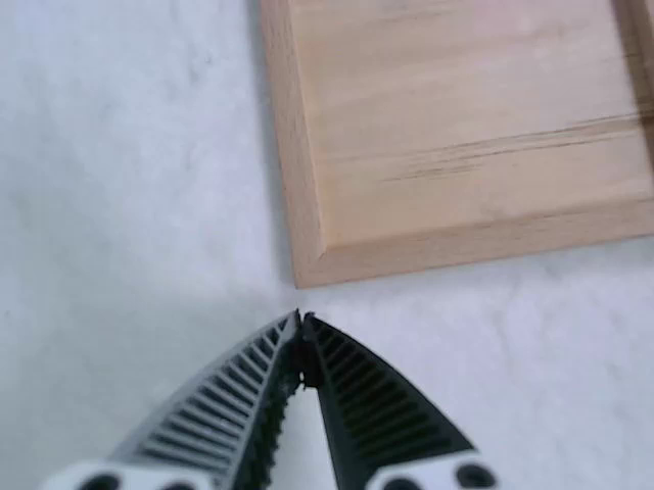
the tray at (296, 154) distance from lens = 0.15 m.
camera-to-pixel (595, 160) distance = 0.14 m.
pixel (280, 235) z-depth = 0.14 m.
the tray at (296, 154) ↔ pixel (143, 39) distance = 0.06 m.
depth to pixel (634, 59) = 0.14 m.
